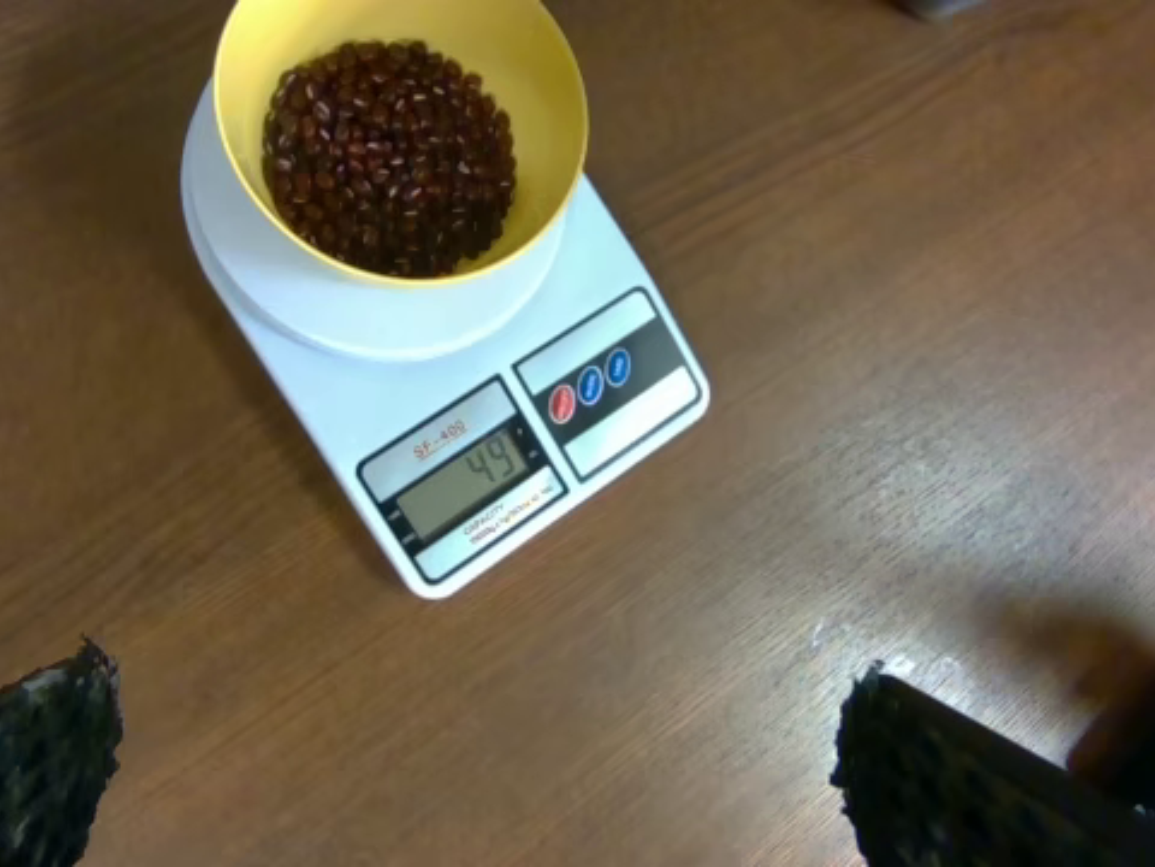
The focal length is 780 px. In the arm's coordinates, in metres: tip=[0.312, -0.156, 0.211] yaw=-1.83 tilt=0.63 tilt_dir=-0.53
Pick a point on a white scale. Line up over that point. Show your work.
White scale: pixel (487, 388)
Where the gripper would land: (382, 601)
Offset right in the image ≈ 0.037 m
Offset up in the image ≈ 0.083 m
Image right, in the arm's axes = (cos(yaw), sin(yaw)) = (cos(-1.83), sin(-1.83)) = (-0.256, -0.967)
Image up, in the arm's axes = (-sin(yaw), cos(yaw)) = (0.967, -0.256)
Move = offset right × image right + offset up × image up = 0.037 × (-0.256, -0.967) + 0.083 × (0.967, -0.256) = (0.071, -0.057) m
New position = tip + move = (0.312, -0.156) + (0.071, -0.057) = (0.383, -0.213) m
Length of the move = √(0.071² + (-0.057)²) = 0.091 m
Already lined up (within 0.02 m)? 0.091 ≥ 0.02, so no
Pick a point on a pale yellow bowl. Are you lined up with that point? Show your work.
Pale yellow bowl: pixel (275, 37)
Where the gripper would land: (382, 601)
Offset right in the image ≈ -0.045 m
Offset up in the image ≈ 0.187 m
Image right, in the arm's axes = (cos(yaw), sin(yaw)) = (cos(-1.83), sin(-1.83)) = (-0.256, -0.967)
Image up, in the arm's axes = (-sin(yaw), cos(yaw)) = (0.967, -0.256)
Move = offset right × image right + offset up × image up = -0.045 × (-0.256, -0.967) + 0.187 × (0.967, -0.256) = (0.192, -0.004) m
New position = tip + move = (0.312, -0.156) + (0.192, -0.004) = (0.504, -0.160) m
Length of the move = √(0.192² + (-0.004)²) = 0.192 m
Lined up (within 0.02 m)? 0.192 ≥ 0.02, so no
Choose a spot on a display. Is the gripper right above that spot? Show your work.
Display: pixel (487, 468)
Where the gripper would land: (382, 601)
Offset right in the image ≈ 0.038 m
Offset up in the image ≈ 0.052 m
Image right, in the arm's axes = (cos(yaw), sin(yaw)) = (cos(-1.83), sin(-1.83)) = (-0.256, -0.967)
Image up, in the arm's axes = (-sin(yaw), cos(yaw)) = (0.967, -0.256)
Move = offset right × image right + offset up × image up = 0.038 × (-0.256, -0.967) + 0.052 × (0.967, -0.256) = (0.041, -0.050) m
New position = tip + move = (0.312, -0.156) + (0.041, -0.050) = (0.353, -0.206) m
Length of the move = √(0.041² + (-0.050)²) = 0.065 m
Lined up (within 0.02 m)? 0.065 ≥ 0.02, so no
